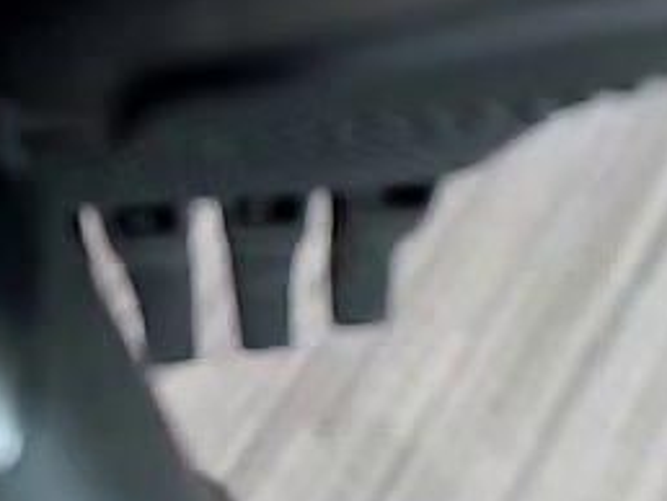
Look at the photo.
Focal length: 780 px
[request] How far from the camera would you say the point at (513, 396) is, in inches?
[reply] 27.9 in
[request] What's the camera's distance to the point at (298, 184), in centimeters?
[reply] 9.1 cm
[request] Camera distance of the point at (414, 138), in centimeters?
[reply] 8.3 cm
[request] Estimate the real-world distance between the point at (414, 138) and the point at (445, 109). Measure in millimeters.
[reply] 9 mm
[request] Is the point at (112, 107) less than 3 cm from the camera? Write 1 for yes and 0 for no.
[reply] 0
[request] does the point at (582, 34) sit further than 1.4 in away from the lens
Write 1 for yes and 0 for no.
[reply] 1
